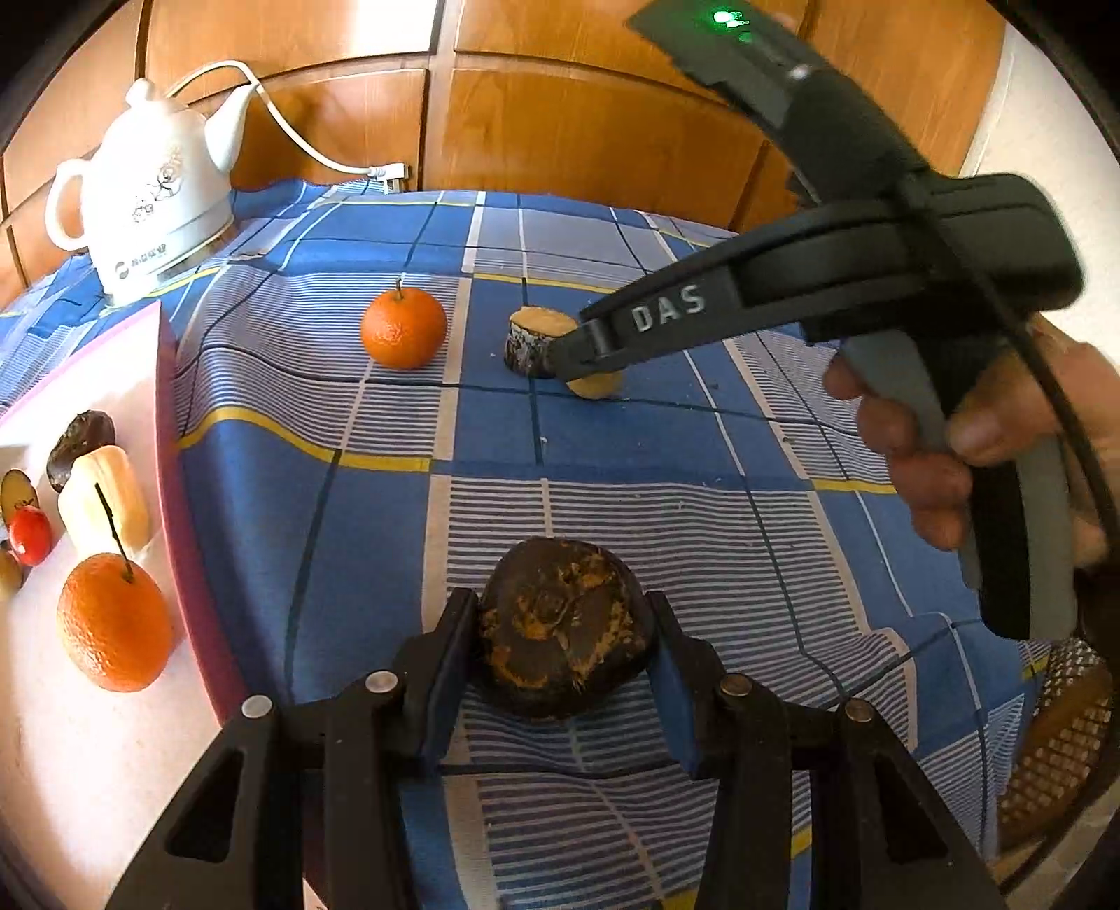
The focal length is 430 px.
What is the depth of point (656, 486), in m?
0.17
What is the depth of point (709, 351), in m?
0.25
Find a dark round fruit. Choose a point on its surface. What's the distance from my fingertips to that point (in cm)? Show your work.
Where the fingertips would meet: at (555, 600), depth ≈ 13.1 cm
Dark round fruit: at (565, 620), depth ≈ 9.6 cm
Ahead = object depth − fingertip depth = 9.6 − 13.1 = -3.5 cm
Right of the fingertips ≈ 0.2 cm
Down from the fingertips ≈ -0.4 cm
Total distance = √(ahead² + right² + down²) = √((-3.5)² + 0.2² + (-0.4)²) = 3.5 cm
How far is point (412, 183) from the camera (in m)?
0.37
